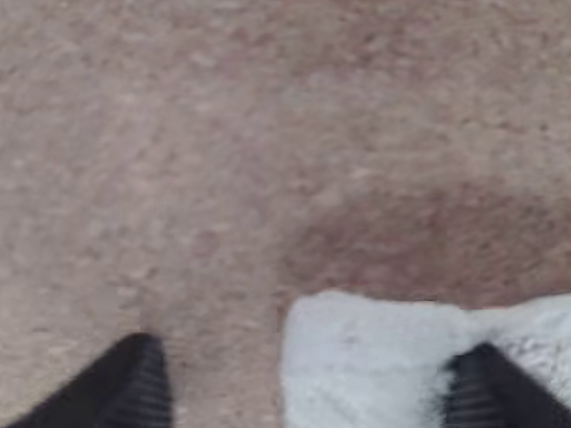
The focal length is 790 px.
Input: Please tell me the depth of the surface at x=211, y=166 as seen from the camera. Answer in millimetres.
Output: 94 millimetres
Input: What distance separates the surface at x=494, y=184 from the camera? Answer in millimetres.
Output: 94 millimetres
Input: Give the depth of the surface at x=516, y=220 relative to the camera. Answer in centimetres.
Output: 9.6 centimetres
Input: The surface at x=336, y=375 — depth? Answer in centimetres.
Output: 10.2 centimetres
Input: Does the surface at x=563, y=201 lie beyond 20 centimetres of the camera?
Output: No
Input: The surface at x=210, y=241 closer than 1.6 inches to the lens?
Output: No
